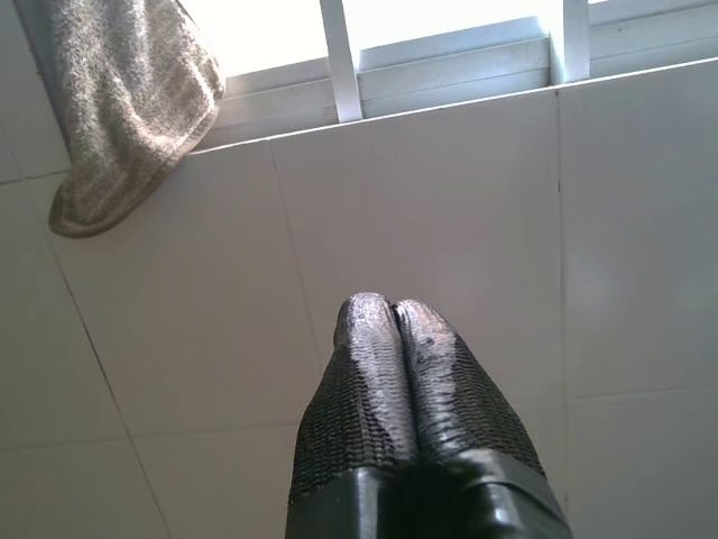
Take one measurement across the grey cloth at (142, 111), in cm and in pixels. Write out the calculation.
True size ≈ 10.1 cm
Edge pixels: (60, 118), (217, 106)
Apparent size = √((217 − 60)² + (118 − 106)²) = 157 px
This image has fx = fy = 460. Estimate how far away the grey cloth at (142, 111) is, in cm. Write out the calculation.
Depth = focal length × true size ÷ apparent size = 460 × 10.1 ÷ 157 = 29.6 cm
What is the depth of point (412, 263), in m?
0.330
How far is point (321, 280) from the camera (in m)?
0.342
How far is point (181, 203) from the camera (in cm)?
32.9
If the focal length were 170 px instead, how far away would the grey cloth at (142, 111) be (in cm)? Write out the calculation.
Depth = focal length × true size ÷ apparent size = 170 × 10.1 ÷ 157 = 10.9 cm
